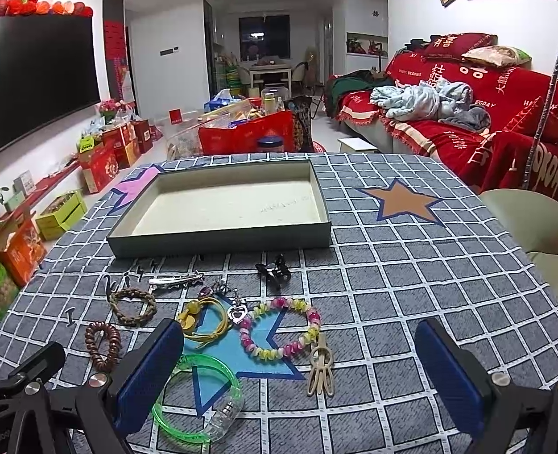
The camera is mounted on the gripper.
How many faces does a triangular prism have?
Five
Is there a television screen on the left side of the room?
Yes, there is
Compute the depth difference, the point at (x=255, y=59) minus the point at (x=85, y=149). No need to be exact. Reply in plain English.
Taking the point at (x=85, y=149) as the reference, the point at (x=255, y=59) is farther away by 288 cm.
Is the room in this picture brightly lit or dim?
Brightly lit
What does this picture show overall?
A robot gripper reaches over a checked tablecloth holding bracelets, small trinkets and a shallow tray, with a cluttered living room behind it.
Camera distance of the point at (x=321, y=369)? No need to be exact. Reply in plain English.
The picture puts the point at (x=321, y=369) at a depth of 19 cm.
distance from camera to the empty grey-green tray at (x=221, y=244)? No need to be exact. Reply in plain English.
The empty grey-green tray at (x=221, y=244) is at a depth of 32 cm.
